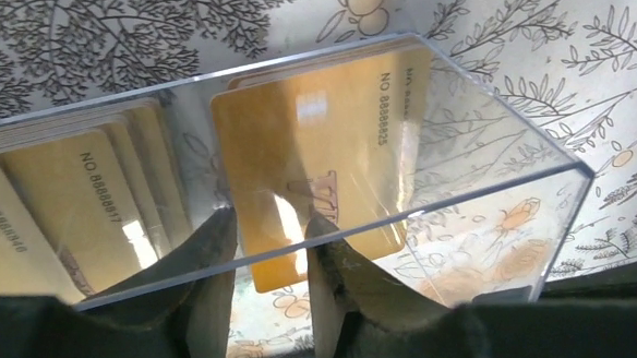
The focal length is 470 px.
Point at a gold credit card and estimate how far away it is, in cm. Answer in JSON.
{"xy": [316, 139], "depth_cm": 13.6}
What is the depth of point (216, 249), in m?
0.106
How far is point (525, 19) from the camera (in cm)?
13.8
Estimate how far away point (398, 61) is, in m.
0.132
